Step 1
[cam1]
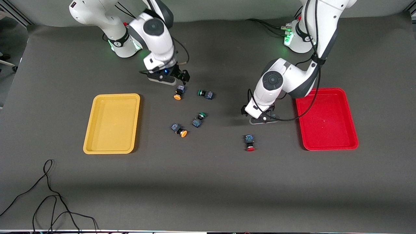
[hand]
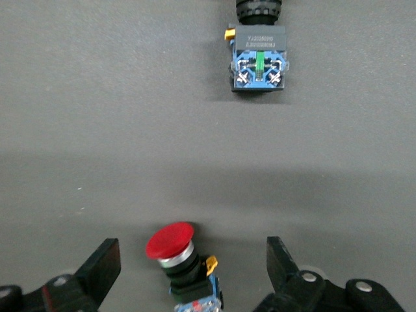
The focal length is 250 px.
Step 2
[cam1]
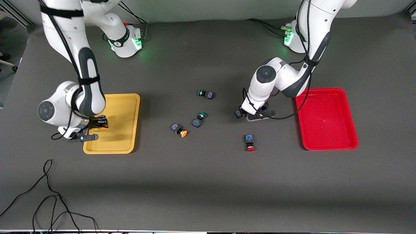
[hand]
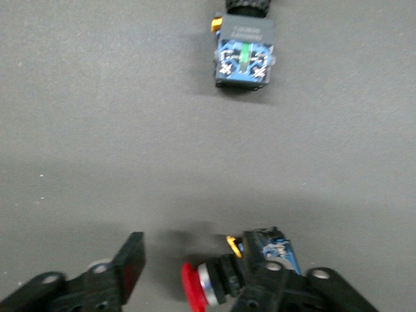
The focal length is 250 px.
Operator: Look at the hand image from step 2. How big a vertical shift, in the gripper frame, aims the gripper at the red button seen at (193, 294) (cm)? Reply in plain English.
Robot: According to the wrist camera, the red button seen at (193, 294) sits relative to the claw's center line at 2.7 centimeters down.
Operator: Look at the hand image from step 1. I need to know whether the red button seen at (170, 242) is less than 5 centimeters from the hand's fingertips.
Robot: yes
